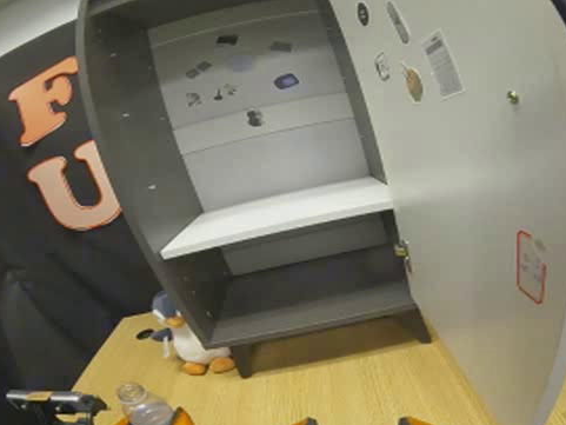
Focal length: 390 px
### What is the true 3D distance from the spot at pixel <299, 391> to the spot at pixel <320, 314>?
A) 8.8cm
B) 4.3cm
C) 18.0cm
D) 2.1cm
C

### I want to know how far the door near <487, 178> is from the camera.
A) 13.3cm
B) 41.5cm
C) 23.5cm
C

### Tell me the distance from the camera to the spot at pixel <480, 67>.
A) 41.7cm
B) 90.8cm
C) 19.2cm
C

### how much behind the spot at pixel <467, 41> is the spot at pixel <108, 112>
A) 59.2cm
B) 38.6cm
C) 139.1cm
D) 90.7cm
B

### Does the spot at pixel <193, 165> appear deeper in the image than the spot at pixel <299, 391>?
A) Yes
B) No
A

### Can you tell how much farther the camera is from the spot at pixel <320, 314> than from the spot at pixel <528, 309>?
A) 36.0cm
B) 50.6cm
B

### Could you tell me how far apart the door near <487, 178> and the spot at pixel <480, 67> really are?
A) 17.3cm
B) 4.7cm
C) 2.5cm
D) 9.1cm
D

